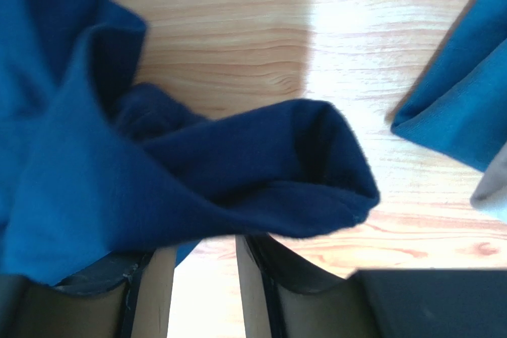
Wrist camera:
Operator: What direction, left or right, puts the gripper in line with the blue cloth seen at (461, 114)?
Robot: Right.
